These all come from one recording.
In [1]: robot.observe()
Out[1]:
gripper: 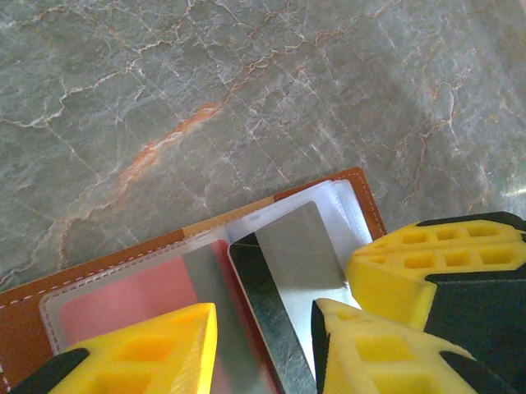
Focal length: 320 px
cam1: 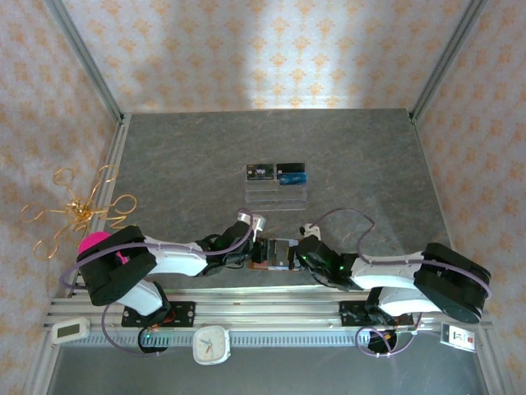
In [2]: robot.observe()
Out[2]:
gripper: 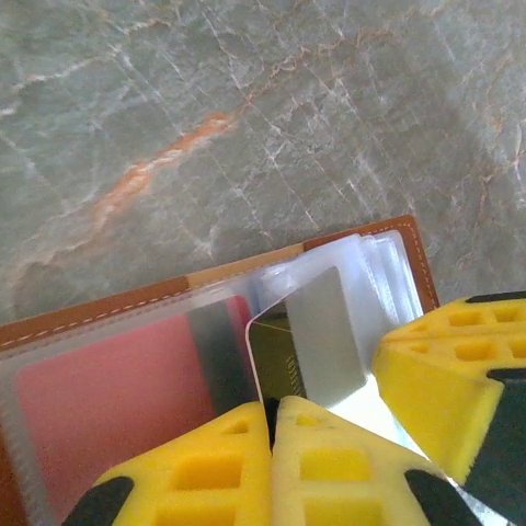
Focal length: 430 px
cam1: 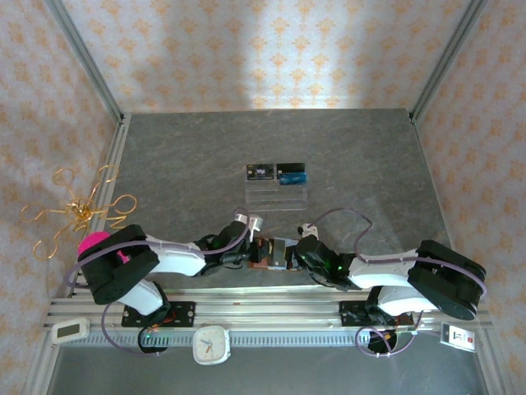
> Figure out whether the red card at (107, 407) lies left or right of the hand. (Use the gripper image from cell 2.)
Left.
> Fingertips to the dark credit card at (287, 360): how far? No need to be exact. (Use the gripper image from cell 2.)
2 cm.
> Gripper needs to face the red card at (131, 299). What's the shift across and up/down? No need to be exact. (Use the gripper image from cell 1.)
4 cm to the left / 0 cm up.
